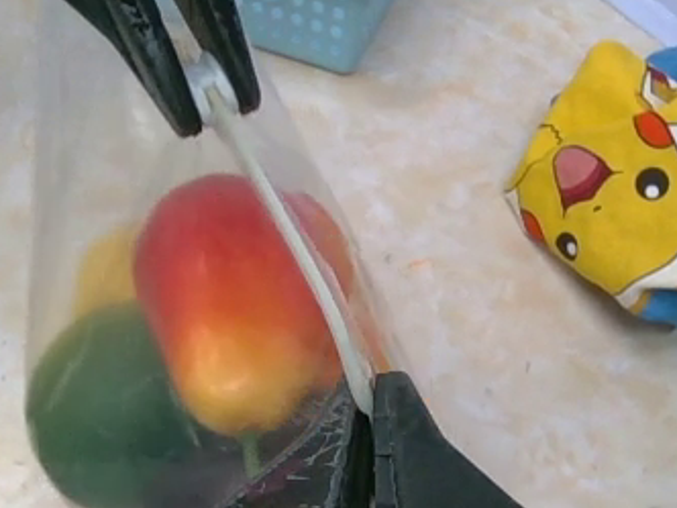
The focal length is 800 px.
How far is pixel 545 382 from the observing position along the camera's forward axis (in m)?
0.442

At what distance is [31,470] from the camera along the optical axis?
0.379 meters

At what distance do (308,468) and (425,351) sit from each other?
355 millimetres

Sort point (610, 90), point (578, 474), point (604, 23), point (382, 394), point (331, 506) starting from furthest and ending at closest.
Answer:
1. point (604, 23)
2. point (610, 90)
3. point (578, 474)
4. point (382, 394)
5. point (331, 506)

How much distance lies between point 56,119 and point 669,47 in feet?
1.550

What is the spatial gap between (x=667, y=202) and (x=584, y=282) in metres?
0.080

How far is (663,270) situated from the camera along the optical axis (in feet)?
1.391

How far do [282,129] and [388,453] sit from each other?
17.92 inches

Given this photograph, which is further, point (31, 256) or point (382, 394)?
point (31, 256)

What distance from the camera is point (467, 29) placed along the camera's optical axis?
0.657 meters

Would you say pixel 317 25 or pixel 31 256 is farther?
pixel 317 25

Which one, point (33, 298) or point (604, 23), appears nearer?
point (33, 298)

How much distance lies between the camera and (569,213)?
47.0 cm

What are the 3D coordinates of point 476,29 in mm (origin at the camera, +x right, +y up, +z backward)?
(115, 185, -659)

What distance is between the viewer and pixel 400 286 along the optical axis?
474mm

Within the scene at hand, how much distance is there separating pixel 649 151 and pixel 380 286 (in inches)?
6.82

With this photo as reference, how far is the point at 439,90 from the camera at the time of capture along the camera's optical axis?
600 millimetres

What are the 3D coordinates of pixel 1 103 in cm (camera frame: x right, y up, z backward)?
(-21.7, 9.7, -53.3)

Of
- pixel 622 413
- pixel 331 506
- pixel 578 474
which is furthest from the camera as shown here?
pixel 622 413

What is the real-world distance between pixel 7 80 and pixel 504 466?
0.404 metres

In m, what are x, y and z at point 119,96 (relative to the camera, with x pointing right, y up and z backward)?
(-0.145, 0.104, -0.545)

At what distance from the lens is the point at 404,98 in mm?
589

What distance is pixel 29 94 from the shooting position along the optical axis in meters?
0.541
